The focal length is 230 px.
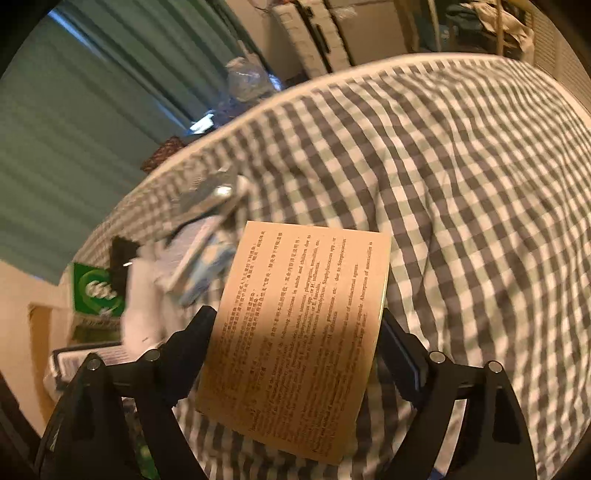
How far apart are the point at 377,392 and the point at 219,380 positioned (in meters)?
0.094

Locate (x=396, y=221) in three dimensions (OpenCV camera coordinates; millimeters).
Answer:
(68, -17, 142)

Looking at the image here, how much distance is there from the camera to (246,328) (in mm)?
95

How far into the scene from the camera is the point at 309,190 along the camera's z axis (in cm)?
17.7

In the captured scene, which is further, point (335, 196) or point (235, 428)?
point (335, 196)

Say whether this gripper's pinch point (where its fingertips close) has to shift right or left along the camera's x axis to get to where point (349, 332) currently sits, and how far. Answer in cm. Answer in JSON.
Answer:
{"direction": "right", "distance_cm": 2.1}

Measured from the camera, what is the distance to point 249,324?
95 mm

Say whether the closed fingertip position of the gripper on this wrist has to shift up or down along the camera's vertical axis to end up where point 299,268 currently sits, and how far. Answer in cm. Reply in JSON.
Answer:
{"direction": "up", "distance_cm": 2.7}

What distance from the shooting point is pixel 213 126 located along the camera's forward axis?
1.402 meters

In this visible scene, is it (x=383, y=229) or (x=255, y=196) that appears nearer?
(x=383, y=229)

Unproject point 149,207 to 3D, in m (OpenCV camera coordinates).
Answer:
(-0.217, -0.059, 0.285)

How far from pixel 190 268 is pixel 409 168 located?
20.5cm

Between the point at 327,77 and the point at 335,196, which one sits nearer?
the point at 335,196

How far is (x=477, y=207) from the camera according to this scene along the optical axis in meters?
0.119

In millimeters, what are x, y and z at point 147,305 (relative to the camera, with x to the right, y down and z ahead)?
(-152, 61, 193)

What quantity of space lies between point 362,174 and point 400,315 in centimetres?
10.4

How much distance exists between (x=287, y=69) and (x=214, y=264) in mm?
1741

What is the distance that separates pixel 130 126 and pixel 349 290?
1748mm

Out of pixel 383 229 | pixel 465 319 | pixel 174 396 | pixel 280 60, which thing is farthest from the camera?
pixel 280 60

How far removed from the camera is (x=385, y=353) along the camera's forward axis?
0.286 ft

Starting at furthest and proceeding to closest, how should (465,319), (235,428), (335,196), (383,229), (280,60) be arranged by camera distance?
1. (280,60)
2. (335,196)
3. (383,229)
4. (465,319)
5. (235,428)

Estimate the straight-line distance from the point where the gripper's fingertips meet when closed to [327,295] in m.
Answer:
0.041

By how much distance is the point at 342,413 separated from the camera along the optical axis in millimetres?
75

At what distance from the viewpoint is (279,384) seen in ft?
0.275

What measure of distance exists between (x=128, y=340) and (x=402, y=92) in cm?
37.2

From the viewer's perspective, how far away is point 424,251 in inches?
5.03

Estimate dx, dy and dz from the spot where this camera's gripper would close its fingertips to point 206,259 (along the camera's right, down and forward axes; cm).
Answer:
(-8.3, -2.5, 6.8)
